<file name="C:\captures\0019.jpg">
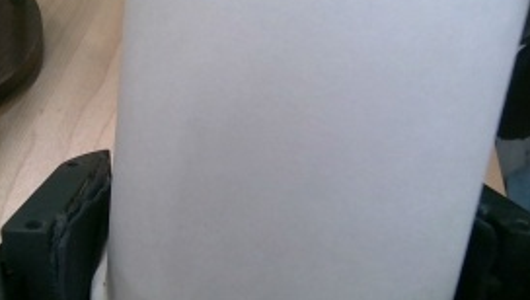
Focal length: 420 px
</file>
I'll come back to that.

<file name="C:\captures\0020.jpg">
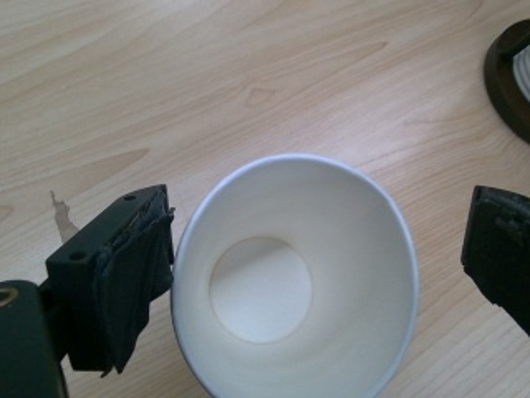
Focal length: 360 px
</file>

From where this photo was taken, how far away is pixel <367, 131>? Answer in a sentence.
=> That's 22.3 cm.
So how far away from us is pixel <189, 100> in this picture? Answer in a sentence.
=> It's roughly 21.4 cm from the lens.
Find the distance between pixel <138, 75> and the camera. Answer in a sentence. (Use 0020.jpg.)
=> Its depth is about 21.4 cm.
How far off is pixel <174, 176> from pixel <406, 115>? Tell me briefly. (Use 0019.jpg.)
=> Best guess: 3.2 cm.
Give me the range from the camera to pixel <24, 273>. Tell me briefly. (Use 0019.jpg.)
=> Roughly 6.4 cm.
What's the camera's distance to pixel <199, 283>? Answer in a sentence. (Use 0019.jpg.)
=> The depth is 6.1 cm.
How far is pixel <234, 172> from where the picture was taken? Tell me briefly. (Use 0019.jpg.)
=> Maybe 5.7 cm.
